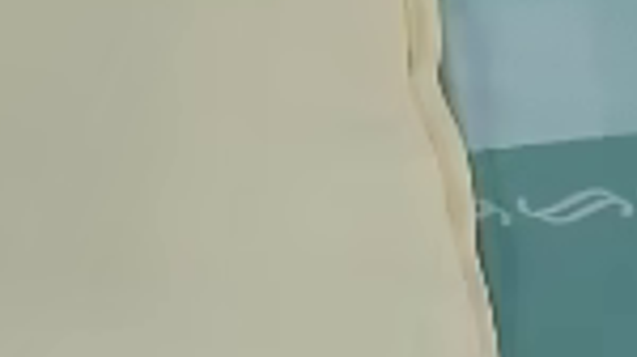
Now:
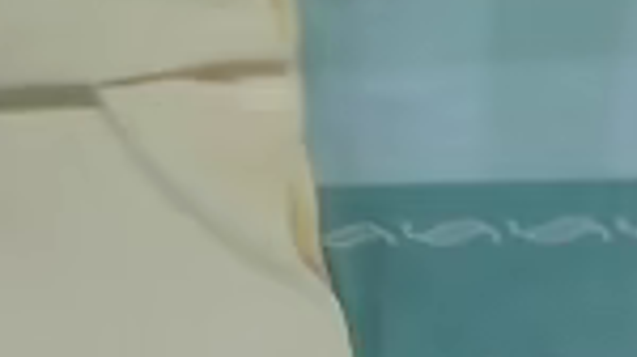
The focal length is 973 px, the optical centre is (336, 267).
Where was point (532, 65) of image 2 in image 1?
out of view
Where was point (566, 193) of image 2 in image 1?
out of view
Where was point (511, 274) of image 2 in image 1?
out of view
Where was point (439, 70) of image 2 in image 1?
[542, 5]
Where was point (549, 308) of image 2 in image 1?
out of view
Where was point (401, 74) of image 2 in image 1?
[499, 15]
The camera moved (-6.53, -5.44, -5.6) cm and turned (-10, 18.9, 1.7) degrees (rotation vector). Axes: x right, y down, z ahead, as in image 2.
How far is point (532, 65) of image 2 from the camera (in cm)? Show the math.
Same point in image 1: out of view, so can't triangulate
Estimated depth ≈ 30.1 cm
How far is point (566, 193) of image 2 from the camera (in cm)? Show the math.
Same point in image 1: out of view, so can't triangulate
Estimated depth ≈ 31.9 cm
